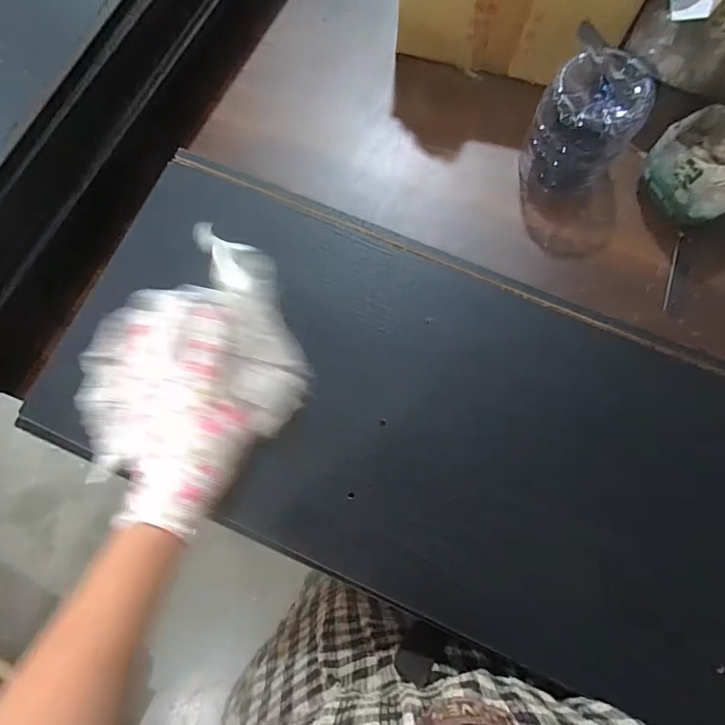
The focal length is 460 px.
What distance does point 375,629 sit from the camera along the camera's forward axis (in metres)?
0.45

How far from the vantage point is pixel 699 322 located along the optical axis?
49.0cm

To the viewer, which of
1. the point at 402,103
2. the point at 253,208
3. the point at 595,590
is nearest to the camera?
the point at 595,590

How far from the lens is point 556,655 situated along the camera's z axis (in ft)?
1.18

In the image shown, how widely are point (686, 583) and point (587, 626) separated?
0.279ft

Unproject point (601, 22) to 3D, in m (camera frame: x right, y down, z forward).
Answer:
(0.239, -0.339, 0.463)

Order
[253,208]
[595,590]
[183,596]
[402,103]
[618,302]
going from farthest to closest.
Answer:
[183,596] → [402,103] → [618,302] → [253,208] → [595,590]

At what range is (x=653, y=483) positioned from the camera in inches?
15.36

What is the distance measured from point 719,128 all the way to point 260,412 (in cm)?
54.5

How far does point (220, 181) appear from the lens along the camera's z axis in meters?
0.44

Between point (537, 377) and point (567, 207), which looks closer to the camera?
point (537, 377)

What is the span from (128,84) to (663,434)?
0.60 meters

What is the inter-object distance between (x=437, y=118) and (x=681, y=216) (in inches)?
11.53

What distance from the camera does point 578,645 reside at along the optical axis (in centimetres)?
36.4

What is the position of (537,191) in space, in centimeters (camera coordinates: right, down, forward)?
(20.1, -19.7, 53.3)

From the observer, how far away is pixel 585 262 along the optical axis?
508 mm

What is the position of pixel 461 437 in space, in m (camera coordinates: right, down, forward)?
(0.086, 0.066, 0.406)

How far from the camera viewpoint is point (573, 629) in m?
0.37

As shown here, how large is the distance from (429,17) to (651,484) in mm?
601

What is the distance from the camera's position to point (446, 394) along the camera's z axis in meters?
0.41

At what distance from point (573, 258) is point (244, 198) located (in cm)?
35.3

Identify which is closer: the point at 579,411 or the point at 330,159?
the point at 579,411

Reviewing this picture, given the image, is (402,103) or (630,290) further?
(402,103)
